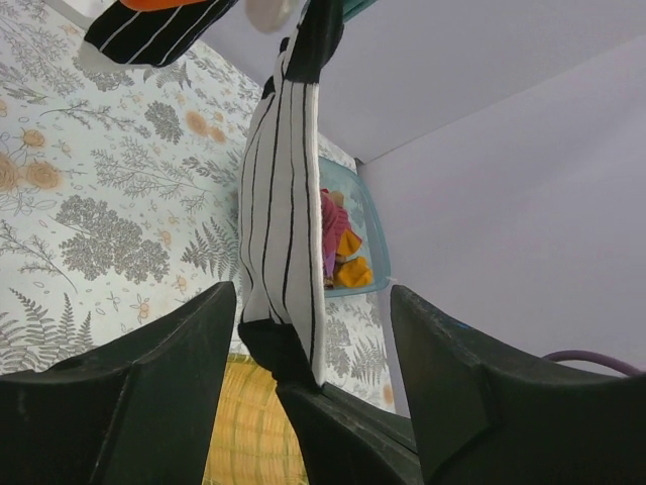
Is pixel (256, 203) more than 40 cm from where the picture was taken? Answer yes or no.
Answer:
No
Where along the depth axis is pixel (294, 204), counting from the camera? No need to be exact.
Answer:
18 cm
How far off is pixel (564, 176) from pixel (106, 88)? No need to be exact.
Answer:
81 cm
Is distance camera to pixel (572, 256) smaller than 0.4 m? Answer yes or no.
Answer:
No
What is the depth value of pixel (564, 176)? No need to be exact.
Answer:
78 cm
